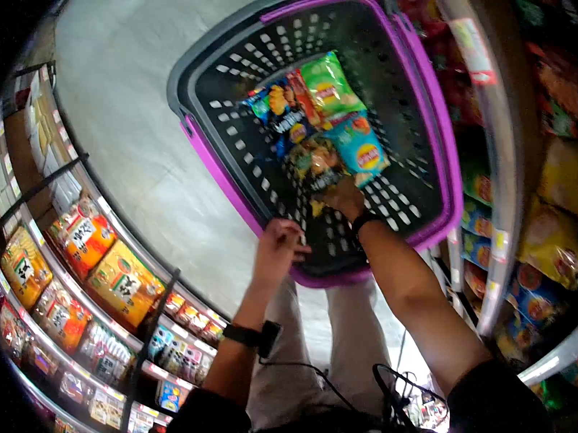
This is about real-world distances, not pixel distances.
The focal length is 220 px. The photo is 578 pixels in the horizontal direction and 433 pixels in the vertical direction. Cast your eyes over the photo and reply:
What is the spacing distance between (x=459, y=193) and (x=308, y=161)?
426mm

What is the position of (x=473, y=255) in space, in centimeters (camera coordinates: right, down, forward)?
(56.6, 12.2, 50.4)

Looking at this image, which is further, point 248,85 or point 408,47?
point 248,85

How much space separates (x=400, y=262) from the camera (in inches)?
10.86

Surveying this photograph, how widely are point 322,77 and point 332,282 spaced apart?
584 millimetres

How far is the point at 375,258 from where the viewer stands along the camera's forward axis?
331 mm

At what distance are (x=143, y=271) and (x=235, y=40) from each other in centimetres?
112.9

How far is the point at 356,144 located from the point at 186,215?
31.06 inches

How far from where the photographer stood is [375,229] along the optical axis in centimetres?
35.7

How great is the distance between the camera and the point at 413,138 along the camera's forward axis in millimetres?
425

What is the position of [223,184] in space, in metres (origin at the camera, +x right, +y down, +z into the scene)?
(-0.119, -0.057, 0.386)

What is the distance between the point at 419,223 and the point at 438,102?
29.1cm

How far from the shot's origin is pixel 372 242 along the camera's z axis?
34.4 cm

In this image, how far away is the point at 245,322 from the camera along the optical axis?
328 mm

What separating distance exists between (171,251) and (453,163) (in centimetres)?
126.2

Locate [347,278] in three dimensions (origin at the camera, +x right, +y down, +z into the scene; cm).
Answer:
(13.9, 15.1, 51.0)

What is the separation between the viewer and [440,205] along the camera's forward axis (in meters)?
0.42

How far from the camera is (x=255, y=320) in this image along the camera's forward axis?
0.34m

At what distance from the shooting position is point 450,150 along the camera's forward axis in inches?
12.59
